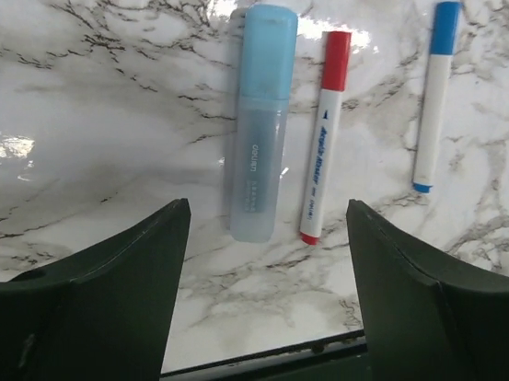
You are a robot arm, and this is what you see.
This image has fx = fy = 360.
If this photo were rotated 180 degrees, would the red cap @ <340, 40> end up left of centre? yes
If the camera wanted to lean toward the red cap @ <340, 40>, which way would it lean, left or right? right
